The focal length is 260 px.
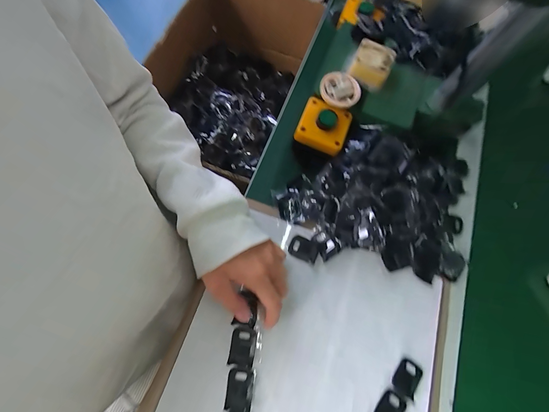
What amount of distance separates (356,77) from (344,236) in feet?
0.766

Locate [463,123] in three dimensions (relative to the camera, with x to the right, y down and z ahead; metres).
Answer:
(0.284, -0.124, 0.387)

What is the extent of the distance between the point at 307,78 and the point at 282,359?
41.5cm

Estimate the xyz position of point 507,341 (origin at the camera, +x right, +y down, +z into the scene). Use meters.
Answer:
(0.377, 0.219, 0.418)

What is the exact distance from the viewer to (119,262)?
0.785 ft

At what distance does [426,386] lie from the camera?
0.310 metres

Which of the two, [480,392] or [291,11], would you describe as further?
[291,11]

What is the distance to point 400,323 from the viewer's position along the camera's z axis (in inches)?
13.02

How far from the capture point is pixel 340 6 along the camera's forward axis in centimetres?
56.5

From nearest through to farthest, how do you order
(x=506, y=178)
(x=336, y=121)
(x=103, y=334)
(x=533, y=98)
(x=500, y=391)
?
(x=103, y=334) < (x=336, y=121) < (x=500, y=391) < (x=533, y=98) < (x=506, y=178)

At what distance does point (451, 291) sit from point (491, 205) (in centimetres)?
46.3

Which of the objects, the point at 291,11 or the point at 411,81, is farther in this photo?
the point at 291,11

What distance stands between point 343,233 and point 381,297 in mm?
95

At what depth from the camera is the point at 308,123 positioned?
363mm

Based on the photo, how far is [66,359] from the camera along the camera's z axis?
0.224 m

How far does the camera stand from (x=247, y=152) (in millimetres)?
556

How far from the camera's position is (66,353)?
221 mm

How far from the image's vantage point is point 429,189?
0.365 meters

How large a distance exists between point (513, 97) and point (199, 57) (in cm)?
72.0

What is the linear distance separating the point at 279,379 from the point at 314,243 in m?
0.166

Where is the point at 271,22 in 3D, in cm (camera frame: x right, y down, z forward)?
(-0.7, -44.9, 63.2)

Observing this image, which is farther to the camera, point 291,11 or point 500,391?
point 291,11

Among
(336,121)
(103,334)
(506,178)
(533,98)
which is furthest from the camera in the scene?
(506,178)
